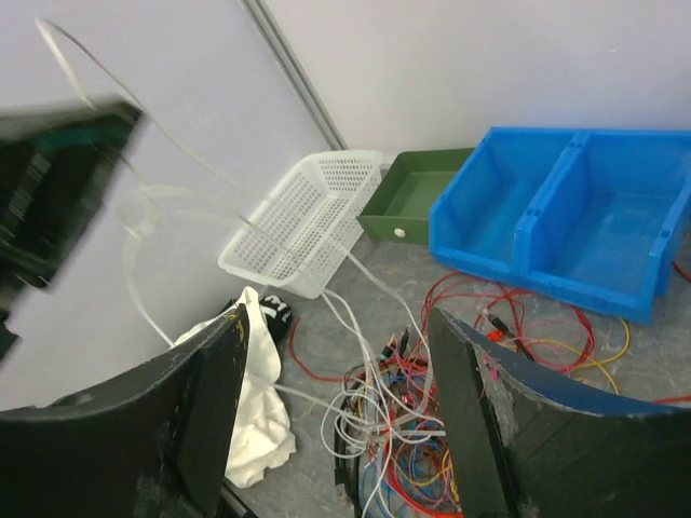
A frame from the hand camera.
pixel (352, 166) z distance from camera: 92.2 cm.
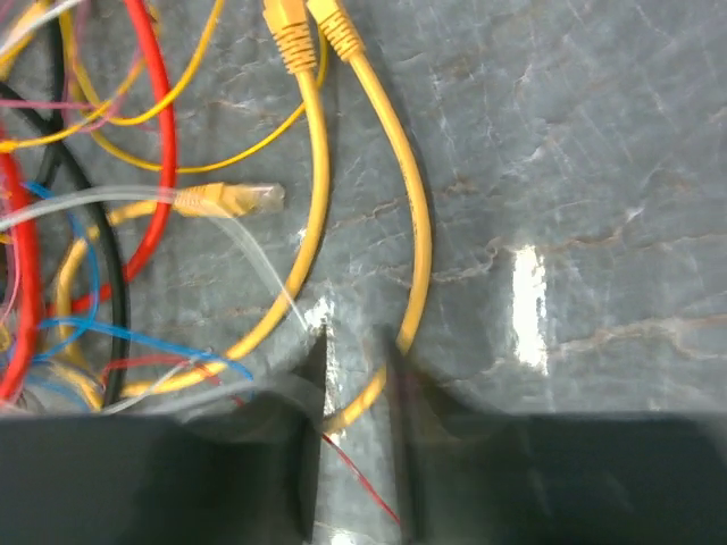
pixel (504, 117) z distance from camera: 15.6 cm.
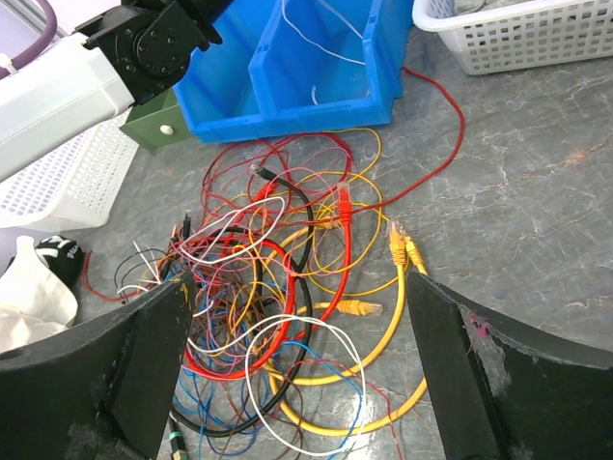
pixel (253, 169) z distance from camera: 50.6 cm.
